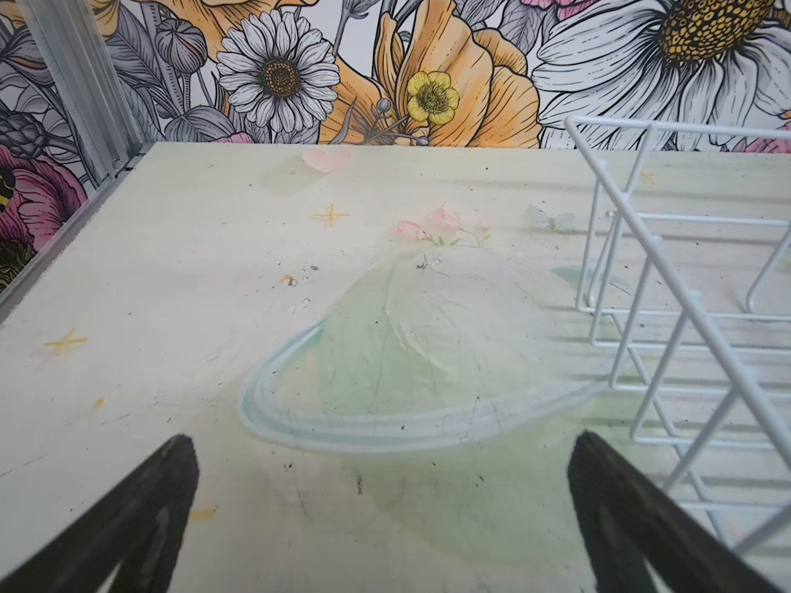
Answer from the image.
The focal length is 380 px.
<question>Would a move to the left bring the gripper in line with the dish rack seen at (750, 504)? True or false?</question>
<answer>False</answer>
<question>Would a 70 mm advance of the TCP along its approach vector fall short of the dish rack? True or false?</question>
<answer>False</answer>
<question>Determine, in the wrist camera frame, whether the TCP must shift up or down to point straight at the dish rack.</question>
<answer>Down</answer>
